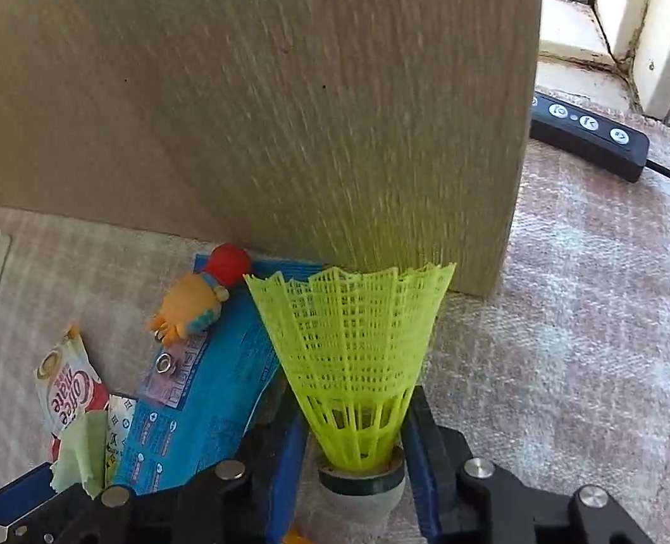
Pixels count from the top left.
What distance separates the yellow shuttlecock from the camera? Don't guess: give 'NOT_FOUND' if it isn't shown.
The camera is 3 inches from the yellow shuttlecock.
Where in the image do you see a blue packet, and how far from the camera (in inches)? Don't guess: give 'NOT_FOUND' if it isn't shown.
(207, 405), 5 inches
